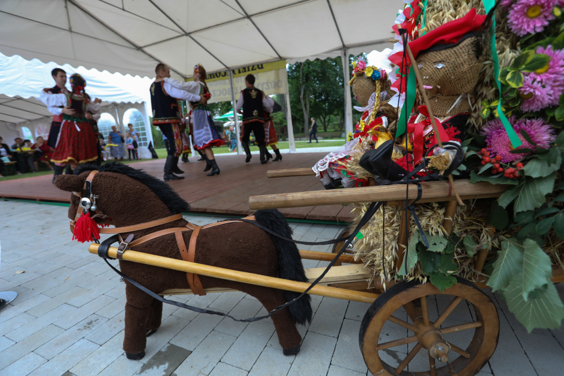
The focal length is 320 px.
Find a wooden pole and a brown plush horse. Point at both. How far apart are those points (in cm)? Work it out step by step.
Wooden pole: pixel (237, 275), depth ≈ 111.5 cm
Brown plush horse: pixel (210, 250), depth ≈ 118.7 cm
Gap across the image ≈ 13.1 cm
Depth gap = 118.7 - 111.5 = 7.2 cm
Straight-line distance = sqrt(gap across the image^2 + depth gap^2) = sqrt(13.1^2 + 7.2^2) = 14.9 cm
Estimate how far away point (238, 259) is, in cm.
118.7
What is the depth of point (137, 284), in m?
1.196
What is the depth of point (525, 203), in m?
0.896
